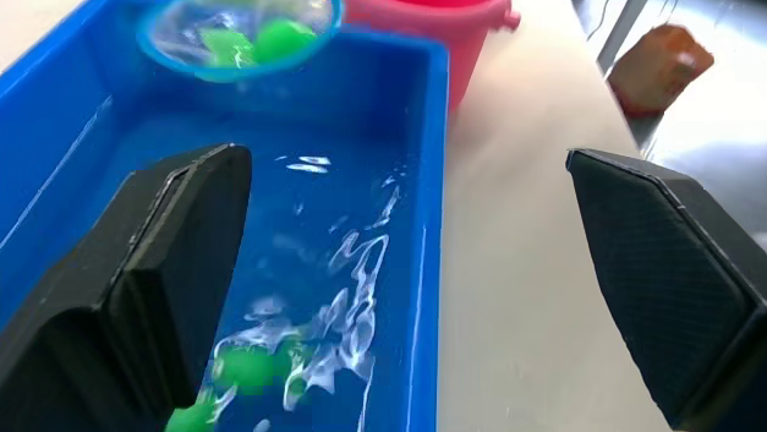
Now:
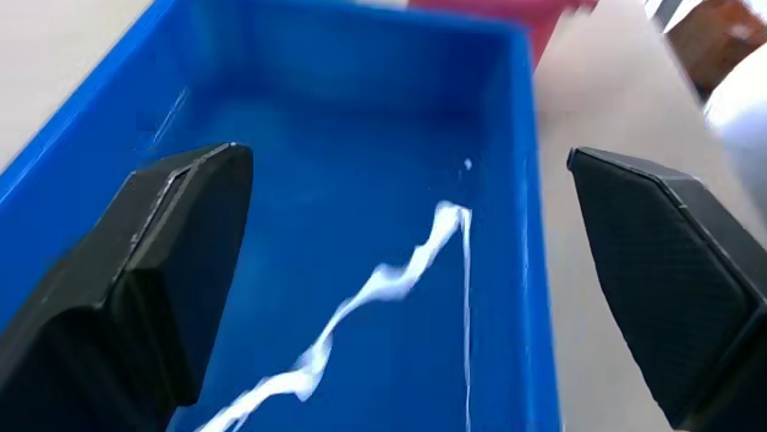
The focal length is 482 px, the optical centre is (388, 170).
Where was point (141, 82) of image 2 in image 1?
[54, 94]
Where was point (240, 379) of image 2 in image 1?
hidden
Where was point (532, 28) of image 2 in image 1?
[458, 47]
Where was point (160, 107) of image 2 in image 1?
[78, 120]
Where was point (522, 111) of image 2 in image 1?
[433, 125]
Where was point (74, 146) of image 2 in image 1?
out of view
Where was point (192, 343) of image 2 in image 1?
on the gripper
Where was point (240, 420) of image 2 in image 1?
out of view
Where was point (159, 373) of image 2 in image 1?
on the gripper
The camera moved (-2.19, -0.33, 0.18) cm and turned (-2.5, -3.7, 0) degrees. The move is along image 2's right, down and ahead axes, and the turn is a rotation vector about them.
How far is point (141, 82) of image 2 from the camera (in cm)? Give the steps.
Match in image 1: (54, 94)
Lens distortion: small
Corrected for the turn = (54, 94) rotated by (2.5, 3.7, 0) degrees = (96, 76)
Disparity in x = 96 - 141 = -45 px
Pixels from centre = 96 - 388 = -292 px
Depth = (focal length * move right - pixels from centre * move ahead) / disparity = (482 * (-2.19) - (-292) * 0.18) / (-45) = (-1055.58 - (-52.56)) / (-45) = -1003.02 / (-45) = 22.3 cm
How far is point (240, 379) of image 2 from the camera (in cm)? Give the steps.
Match in image 1: hidden, so can't triangulate
Estimated depth ~ 15.4 cm
